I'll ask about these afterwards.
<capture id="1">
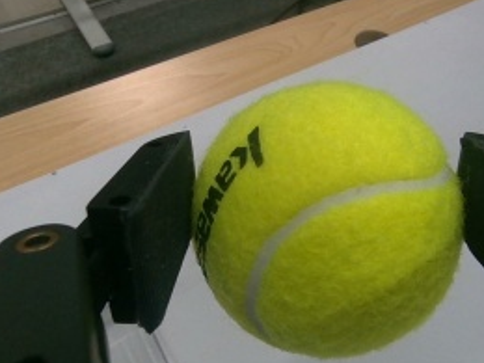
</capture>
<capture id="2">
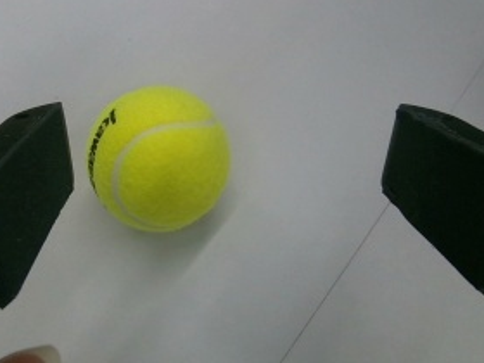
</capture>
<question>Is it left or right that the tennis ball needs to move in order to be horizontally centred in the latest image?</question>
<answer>right</answer>
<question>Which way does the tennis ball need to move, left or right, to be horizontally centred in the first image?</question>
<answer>left</answer>
